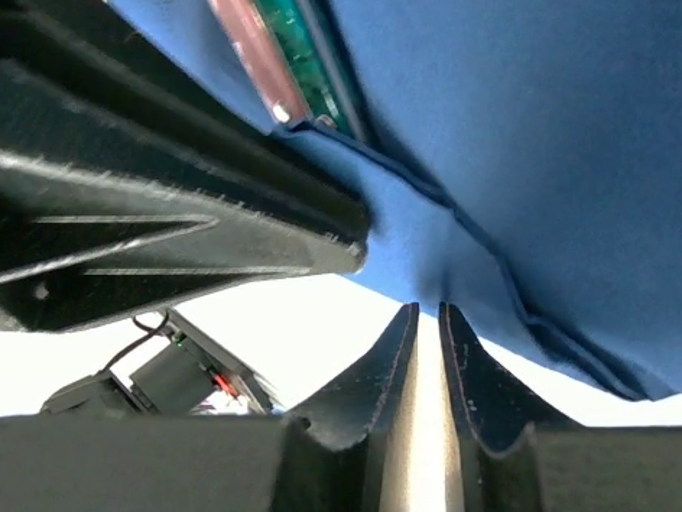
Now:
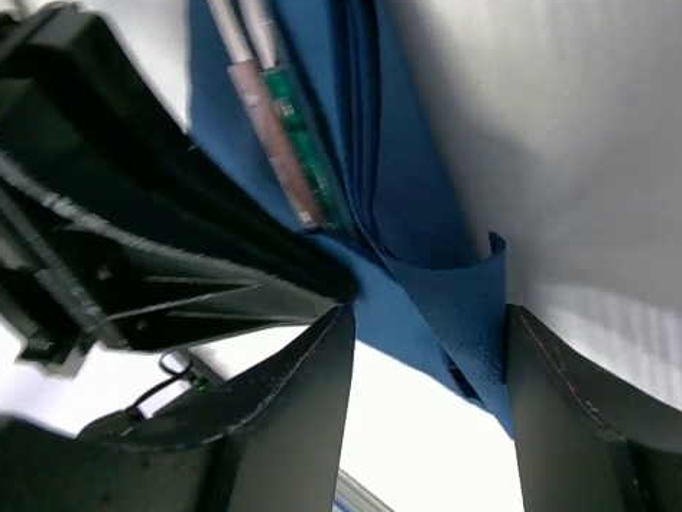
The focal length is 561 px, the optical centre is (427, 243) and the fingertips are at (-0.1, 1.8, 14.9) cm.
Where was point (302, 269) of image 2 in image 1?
[284, 193]
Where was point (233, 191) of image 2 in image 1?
[155, 64]
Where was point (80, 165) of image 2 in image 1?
out of view
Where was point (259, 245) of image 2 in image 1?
[208, 154]
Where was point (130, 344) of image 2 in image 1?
[25, 324]
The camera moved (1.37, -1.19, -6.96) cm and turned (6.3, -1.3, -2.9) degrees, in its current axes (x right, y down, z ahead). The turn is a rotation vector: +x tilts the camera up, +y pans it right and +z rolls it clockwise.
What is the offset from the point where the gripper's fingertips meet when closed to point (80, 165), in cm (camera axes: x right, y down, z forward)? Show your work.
In image 1: out of view, so can't triangulate
Depth ≈ 15.1 cm
Right of the camera = (x − centre x) × depth / focal length = (80 − 427) × 15.1 / 561 = -9.3 cm
Down from the camera = (y − centre y) × depth / focal length = (165 − 243) × 15.1 / 561 = -2.1 cm
From the fingertips = (right, down, depth) − fingertips = (-9.3, -2.1, 15.1) − (-0.1, 1.8, 14.9) = (-9.2, -3.9, 0.2) cm
Between the fingers? no
